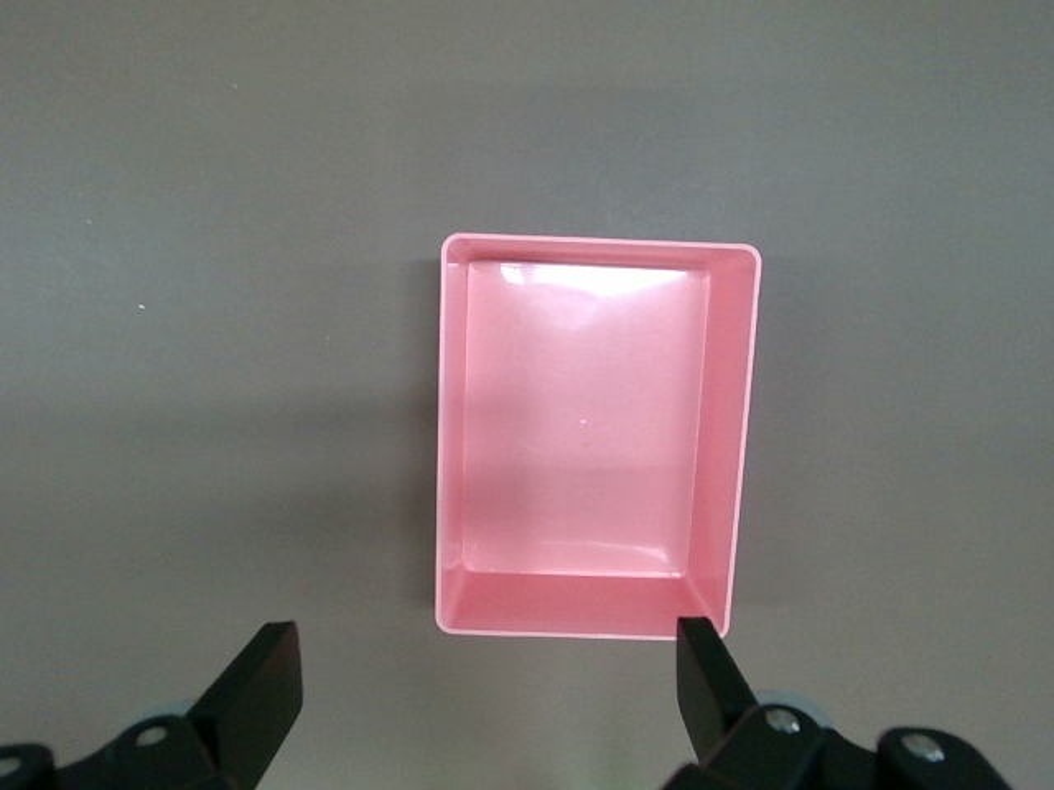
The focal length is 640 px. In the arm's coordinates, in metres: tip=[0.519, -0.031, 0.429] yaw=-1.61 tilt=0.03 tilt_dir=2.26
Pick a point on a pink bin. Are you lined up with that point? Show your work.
Pink bin: at (595, 354)
Spot straight below the gripper: (524, 399)
Gap right in the image ≈ 0.065 m
Gap up in the image ≈ 0.041 m
Image right, in the arm's axes = (cos(yaw), sin(yaw)) = (cos(-1.61), sin(-1.61)) = (-0.039, -0.999)
Image up, in the arm's axes = (-sin(yaw), cos(yaw)) = (0.999, -0.039)
Move = gap right · image right + gap up · image up = 0.065 · (-0.039, -0.999) + 0.041 · (0.999, -0.039) = (0.038, -0.067) m
New position = tip + move = (0.519, -0.031) + (0.038, -0.067) = (0.557, -0.098) m
Length of the move = √(0.038² + (-0.067)²) = 0.077 m
Lined up (within 0.02 m)? 0.077 ≥ 0.02, so no
